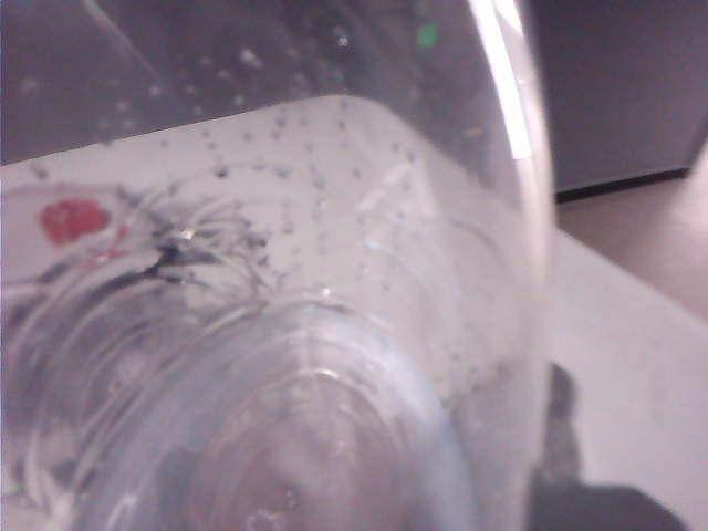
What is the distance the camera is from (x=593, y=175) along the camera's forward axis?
1708 millimetres

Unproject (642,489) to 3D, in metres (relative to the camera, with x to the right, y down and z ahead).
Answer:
(0.120, 0.096, 0.215)

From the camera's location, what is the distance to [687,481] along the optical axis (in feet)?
0.717

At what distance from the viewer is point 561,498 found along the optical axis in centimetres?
21.1

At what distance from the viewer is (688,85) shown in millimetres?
1577

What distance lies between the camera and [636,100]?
153.5 cm

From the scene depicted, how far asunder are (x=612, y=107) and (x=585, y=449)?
1550mm

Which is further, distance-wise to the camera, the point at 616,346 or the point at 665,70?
the point at 665,70

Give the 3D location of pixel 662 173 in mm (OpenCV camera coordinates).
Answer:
(1091, -328, 1828)

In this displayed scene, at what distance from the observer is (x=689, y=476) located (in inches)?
8.70

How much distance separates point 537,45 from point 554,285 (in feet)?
3.821

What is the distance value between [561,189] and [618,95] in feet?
1.080

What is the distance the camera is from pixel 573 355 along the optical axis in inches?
10.71

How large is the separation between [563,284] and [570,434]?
110 mm

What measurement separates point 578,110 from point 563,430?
1.451m

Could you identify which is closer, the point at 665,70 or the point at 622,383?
the point at 622,383

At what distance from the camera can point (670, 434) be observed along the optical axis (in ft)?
0.778

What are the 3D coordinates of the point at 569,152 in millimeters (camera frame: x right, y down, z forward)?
(655, -351, 1586)

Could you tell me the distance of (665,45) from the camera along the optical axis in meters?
1.434

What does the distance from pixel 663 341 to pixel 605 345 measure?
0.035 meters
